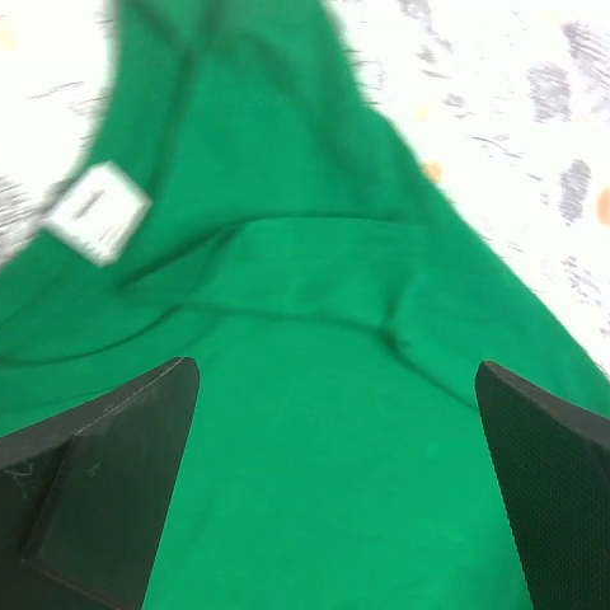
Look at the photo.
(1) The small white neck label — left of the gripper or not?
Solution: Yep.
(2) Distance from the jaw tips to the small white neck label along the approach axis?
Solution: 0.080 m.
